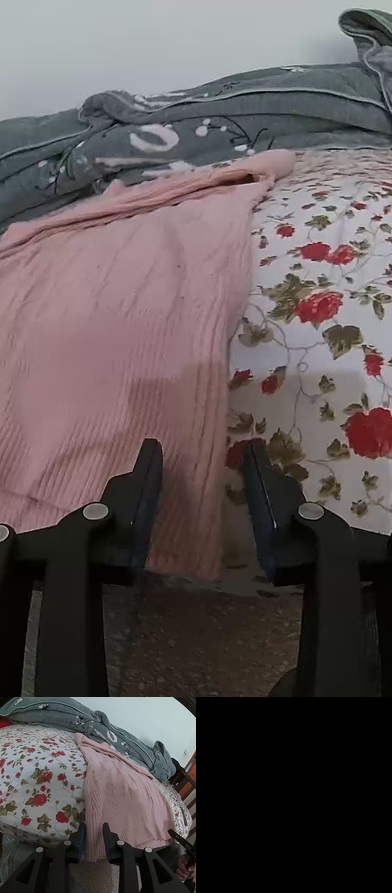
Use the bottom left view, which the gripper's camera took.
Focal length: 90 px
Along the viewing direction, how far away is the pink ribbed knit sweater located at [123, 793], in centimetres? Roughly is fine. Estimated at 17 centimetres.
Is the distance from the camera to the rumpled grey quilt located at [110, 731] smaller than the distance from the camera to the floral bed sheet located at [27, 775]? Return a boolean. False
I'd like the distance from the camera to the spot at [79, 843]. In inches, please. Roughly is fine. I'd estimate 3 inches.
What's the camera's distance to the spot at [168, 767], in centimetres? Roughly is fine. Around 67 centimetres.
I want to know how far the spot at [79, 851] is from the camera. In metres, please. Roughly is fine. 0.06 metres.
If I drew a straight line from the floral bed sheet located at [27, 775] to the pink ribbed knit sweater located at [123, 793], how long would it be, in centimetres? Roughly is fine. Somewhere around 17 centimetres.
